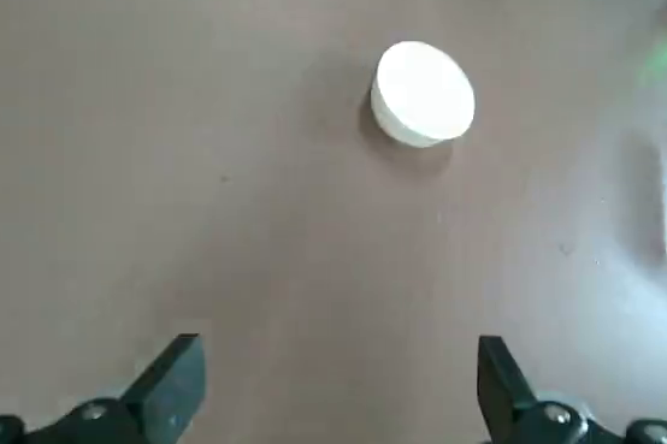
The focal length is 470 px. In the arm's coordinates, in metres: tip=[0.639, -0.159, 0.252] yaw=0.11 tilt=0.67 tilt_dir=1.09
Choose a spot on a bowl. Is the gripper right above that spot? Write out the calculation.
Bowl: at (424, 94)
Where the gripper would land: (235, 372)
Error right in the picture: about 0.164 m
Error up in the picture: about 0.287 m
Picture right, in the arm's axes = (cos(yaw), sin(yaw)) = (cos(0.11), sin(0.11)) = (0.994, 0.110)
Picture up, in the arm's axes = (-sin(yaw), cos(yaw)) = (-0.110, 0.994)
Move = error right * picture right + error up * picture up = 0.164 * (0.994, 0.110) + 0.287 * (-0.110, 0.994) = (0.131, 0.303) m
Target = tip + move = (0.639, -0.159) + (0.131, 0.303) = (0.770, 0.144) m
Length of the move = sqrt(0.131^2 + 0.303^2) = 0.330 m
Lined up (within 0.02 m)? 0.330 >= 0.02, so no
